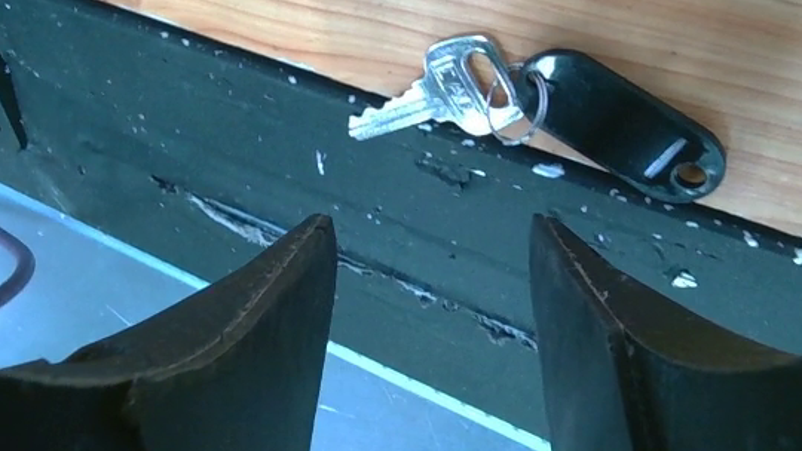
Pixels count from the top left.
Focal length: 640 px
Q: The silver key is where the black key tag has to end up. Which way does it move, left or right?
A: Left
Q: Moving forward 5.5 cm, would the gripper's fingertips go farther than the silver key? (yes/no)
A: Yes
